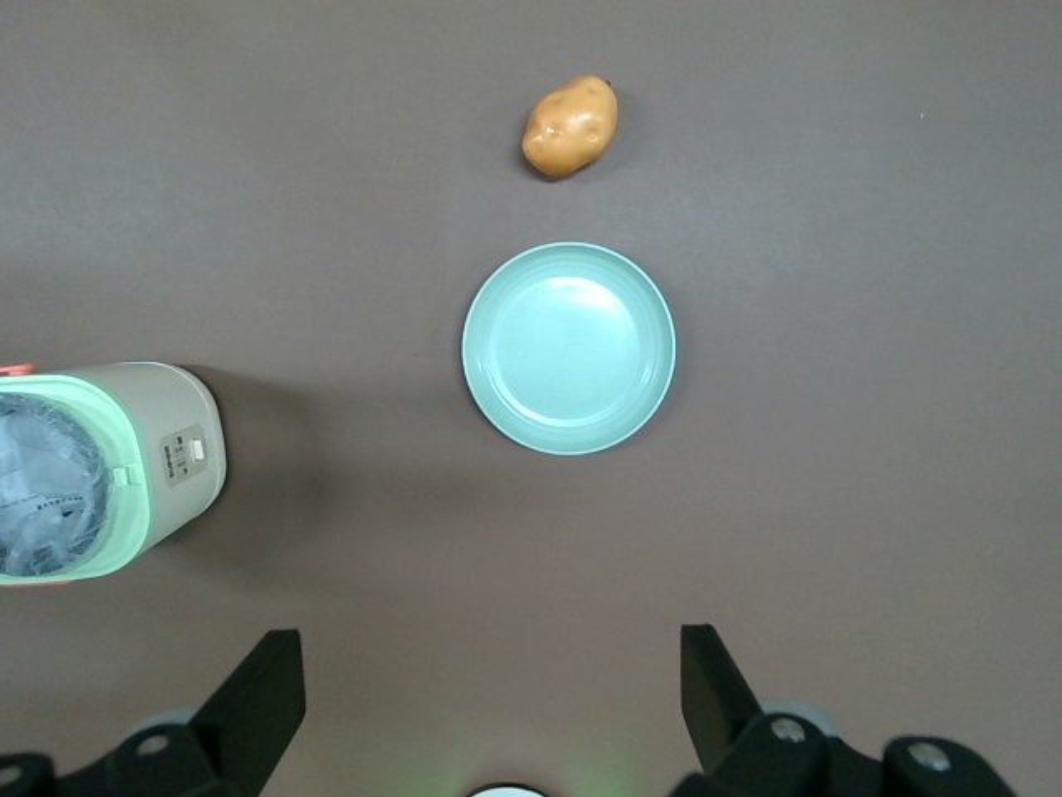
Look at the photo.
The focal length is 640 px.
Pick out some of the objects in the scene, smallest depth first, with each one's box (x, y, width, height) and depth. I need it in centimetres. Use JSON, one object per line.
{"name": "brown potato", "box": [523, 76, 94, 102], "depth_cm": 53.5}
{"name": "light blue plate", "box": [463, 242, 212, 213], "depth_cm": 60.9}

